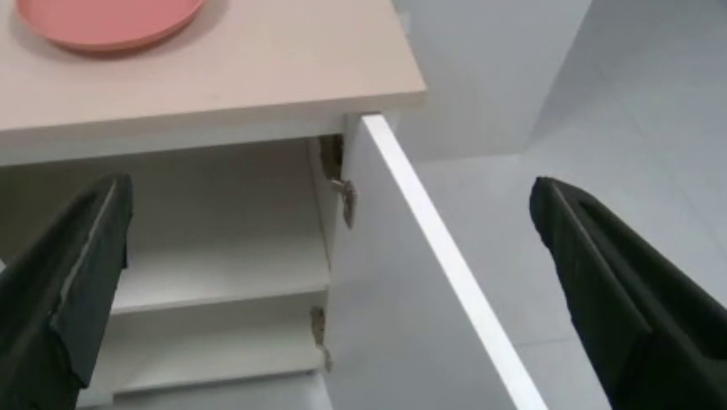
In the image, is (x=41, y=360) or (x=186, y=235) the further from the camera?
(x=186, y=235)

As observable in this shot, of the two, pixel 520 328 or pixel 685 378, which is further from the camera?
pixel 520 328

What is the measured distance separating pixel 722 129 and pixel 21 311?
1.86 metres

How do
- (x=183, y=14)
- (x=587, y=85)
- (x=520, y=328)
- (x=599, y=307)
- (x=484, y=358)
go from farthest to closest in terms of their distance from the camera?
1. (x=587, y=85)
2. (x=520, y=328)
3. (x=183, y=14)
4. (x=484, y=358)
5. (x=599, y=307)

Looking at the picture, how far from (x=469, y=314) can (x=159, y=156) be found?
61.8 cm

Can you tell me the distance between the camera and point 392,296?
0.50m

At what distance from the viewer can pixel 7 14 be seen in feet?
1.48

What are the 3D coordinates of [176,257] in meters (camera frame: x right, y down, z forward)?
(-0.258, 0.072, 0.737)

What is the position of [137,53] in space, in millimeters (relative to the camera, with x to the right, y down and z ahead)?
(-185, -125, 434)

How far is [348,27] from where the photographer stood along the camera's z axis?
0.48 m

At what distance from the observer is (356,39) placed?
47.6 centimetres

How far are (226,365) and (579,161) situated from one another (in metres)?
1.05

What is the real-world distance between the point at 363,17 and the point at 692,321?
44.9 centimetres

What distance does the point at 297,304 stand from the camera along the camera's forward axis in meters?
0.99

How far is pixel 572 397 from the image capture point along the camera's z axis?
3.767 feet

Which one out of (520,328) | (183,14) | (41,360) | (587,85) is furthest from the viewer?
(587,85)

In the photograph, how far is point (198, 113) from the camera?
40.3 cm

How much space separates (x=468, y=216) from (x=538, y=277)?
0.21 metres

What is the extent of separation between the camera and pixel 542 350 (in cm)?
119.7

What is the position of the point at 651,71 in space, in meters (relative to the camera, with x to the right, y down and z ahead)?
(0.836, -0.391, 1.725)

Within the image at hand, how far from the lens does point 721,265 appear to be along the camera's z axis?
1373 mm

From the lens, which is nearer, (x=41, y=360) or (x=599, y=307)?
(x=41, y=360)

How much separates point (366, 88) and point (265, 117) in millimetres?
83
